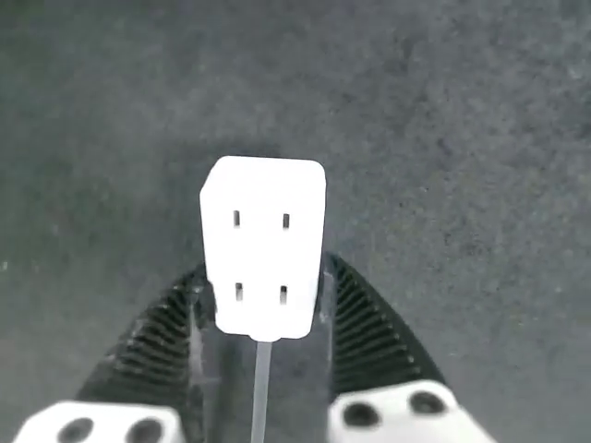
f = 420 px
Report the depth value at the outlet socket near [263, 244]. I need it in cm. about 11 centimetres
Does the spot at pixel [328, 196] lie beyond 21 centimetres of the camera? no
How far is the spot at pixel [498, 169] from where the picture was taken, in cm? about 13 centimetres
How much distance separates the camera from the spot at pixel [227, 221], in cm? about 11 centimetres
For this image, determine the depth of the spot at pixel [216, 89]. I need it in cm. about 12 centimetres
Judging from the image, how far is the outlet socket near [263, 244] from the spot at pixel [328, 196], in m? about 0.03 metres
